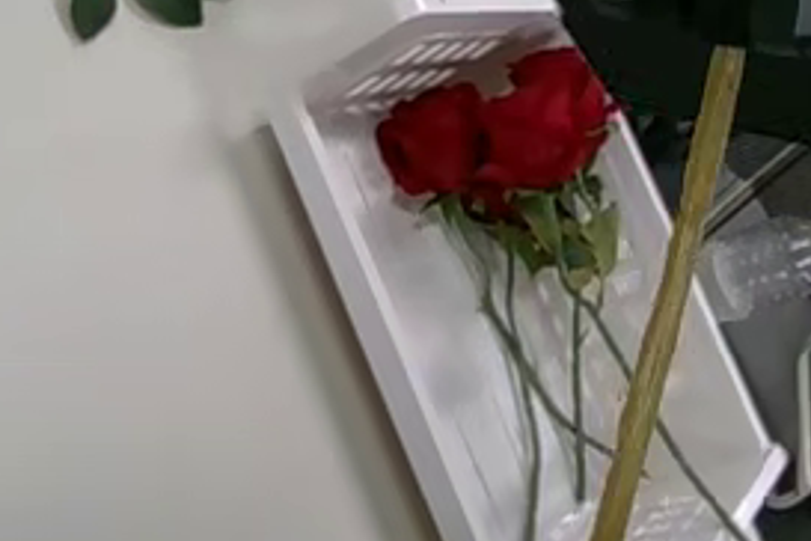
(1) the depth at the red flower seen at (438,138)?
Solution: Roughly 0.734 metres
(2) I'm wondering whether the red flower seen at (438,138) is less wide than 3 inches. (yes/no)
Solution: Yes
